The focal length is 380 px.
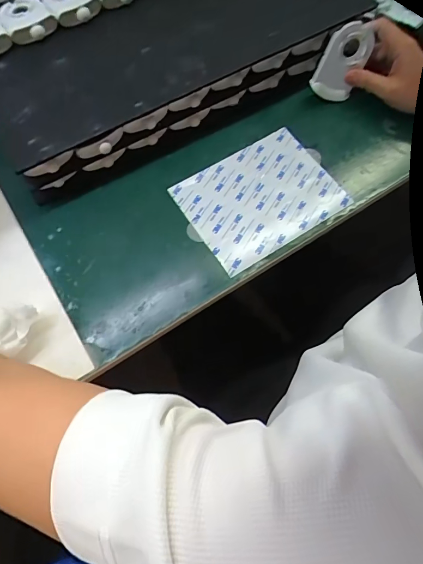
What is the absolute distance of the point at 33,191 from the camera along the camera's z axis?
0.433m

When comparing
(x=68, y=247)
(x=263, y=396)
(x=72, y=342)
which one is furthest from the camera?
(x=263, y=396)

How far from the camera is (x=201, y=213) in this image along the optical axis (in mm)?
441

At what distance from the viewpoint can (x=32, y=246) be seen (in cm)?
43.1

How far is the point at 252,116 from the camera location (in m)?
0.498

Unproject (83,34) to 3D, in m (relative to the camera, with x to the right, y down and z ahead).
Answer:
(-0.167, -0.321, 0.489)

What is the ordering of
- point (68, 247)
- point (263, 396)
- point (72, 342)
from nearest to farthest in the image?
point (72, 342)
point (68, 247)
point (263, 396)

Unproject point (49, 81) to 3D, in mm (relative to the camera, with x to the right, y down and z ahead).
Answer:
(-193, -239, 448)

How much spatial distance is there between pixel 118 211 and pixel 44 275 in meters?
0.111

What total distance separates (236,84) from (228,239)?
203 mm

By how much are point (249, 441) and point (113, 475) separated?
0.056 m

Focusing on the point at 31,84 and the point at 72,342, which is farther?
the point at 31,84

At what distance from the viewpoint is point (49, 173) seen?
1.396 feet

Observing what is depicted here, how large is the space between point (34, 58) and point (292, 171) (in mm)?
343

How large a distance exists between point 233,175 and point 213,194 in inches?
1.40

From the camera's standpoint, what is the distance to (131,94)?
47.8cm

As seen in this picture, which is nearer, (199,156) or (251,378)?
(199,156)

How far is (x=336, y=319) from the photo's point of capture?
0.577 meters

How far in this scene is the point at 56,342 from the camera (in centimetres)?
38.5

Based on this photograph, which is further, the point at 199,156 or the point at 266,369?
the point at 266,369

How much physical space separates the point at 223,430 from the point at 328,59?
1.533ft

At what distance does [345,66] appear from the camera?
1.547 ft

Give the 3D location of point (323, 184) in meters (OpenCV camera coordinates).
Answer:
(0.134, -0.117, 0.450)
